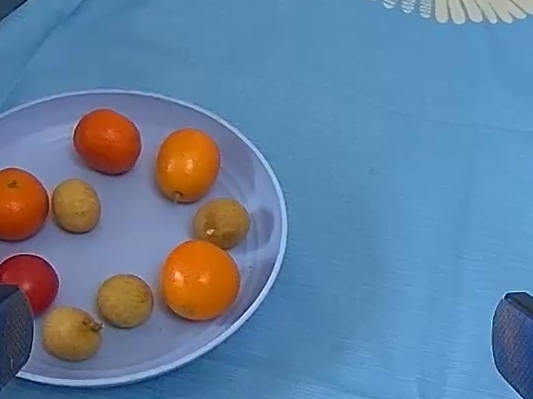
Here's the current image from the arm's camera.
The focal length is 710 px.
width of the small round orange-yellow fruit near (x=200, y=277) in scene (cm): 3.4
closer: the tangerine near (x=15, y=204) or the blue cloth near (x=452, y=165): tangerine
